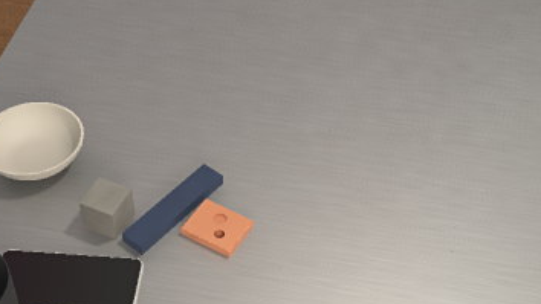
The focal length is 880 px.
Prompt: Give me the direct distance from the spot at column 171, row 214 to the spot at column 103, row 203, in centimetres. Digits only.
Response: 7.8

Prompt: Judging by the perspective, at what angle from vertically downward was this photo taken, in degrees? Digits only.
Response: 43

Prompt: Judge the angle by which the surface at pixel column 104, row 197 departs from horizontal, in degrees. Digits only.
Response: 0

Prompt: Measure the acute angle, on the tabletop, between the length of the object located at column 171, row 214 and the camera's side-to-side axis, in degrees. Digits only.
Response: 51

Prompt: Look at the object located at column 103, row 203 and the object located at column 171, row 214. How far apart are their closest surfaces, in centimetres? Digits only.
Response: 0.8

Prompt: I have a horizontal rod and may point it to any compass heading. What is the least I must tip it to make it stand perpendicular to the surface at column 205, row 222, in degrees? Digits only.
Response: 89

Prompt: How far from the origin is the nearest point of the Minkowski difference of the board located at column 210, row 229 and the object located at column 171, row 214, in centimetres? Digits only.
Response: 0.6

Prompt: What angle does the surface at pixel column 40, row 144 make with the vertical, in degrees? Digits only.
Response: 89

